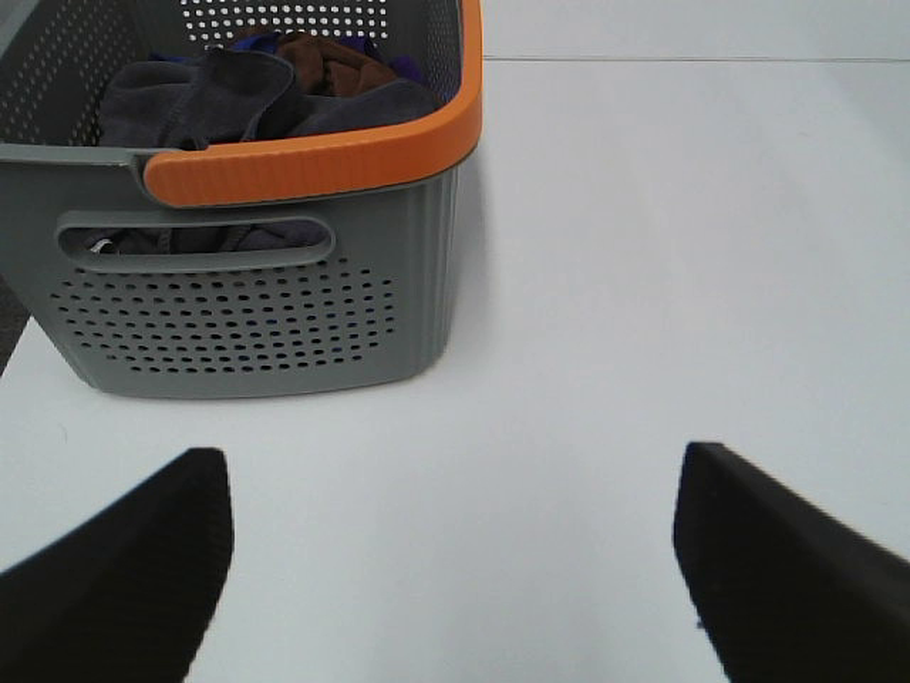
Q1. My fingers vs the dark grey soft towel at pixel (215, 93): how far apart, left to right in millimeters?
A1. Left by 148 millimeters

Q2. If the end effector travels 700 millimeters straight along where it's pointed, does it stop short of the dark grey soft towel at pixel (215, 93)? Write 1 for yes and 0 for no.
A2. 0

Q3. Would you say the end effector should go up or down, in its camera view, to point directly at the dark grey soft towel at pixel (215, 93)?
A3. Up

